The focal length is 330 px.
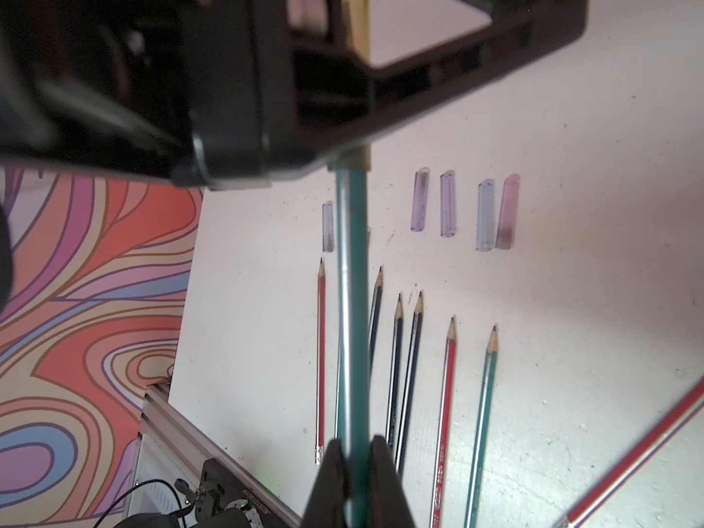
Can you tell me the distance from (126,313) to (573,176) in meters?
0.59

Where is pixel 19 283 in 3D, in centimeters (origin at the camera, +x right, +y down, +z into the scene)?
(-42.8, 2.4, 43.3)

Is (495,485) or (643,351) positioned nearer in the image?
(643,351)

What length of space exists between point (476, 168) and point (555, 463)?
7.88 inches

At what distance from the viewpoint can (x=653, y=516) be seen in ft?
0.56

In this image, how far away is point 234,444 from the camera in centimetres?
39.1

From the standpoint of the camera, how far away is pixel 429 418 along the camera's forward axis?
0.827 ft

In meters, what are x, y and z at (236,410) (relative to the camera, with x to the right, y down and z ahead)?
(-0.139, 0.165, 0.397)

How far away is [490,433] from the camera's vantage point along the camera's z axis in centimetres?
22.4

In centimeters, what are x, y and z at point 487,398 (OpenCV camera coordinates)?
(9.6, 8.9, 22.7)

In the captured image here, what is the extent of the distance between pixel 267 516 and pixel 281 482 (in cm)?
3.3

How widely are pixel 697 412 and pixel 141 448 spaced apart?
26.07 inches

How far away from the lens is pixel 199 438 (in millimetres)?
435

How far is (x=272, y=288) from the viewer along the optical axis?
392mm

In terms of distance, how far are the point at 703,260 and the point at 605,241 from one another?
0.147 ft

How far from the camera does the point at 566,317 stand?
0.21 meters

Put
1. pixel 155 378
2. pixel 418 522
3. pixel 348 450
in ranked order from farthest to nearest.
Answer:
pixel 155 378
pixel 418 522
pixel 348 450

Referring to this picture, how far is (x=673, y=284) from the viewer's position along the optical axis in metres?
0.18

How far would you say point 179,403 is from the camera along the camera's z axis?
48.1 cm

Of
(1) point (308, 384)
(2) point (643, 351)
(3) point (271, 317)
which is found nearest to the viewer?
(2) point (643, 351)

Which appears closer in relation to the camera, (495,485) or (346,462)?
(346,462)

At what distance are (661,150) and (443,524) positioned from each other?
0.27m

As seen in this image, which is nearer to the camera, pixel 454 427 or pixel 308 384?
pixel 454 427
